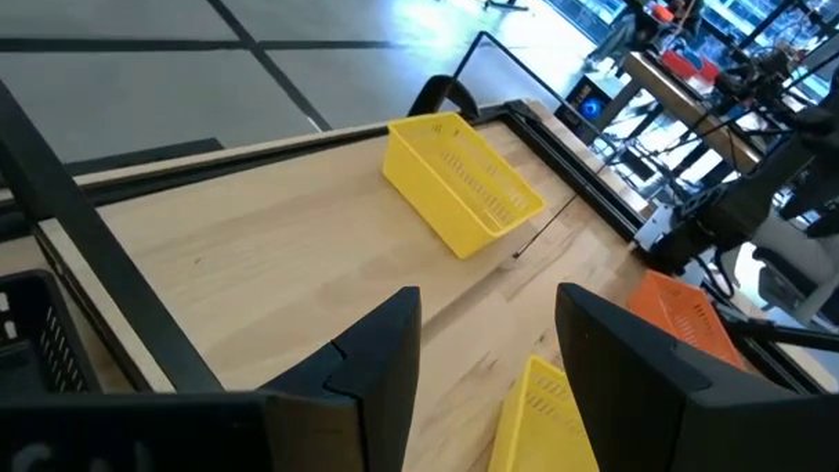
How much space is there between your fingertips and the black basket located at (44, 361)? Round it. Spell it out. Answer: Twenty-nine centimetres
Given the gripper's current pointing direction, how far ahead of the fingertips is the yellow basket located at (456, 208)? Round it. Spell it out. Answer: Thirty-one centimetres
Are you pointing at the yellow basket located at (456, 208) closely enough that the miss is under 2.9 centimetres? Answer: No
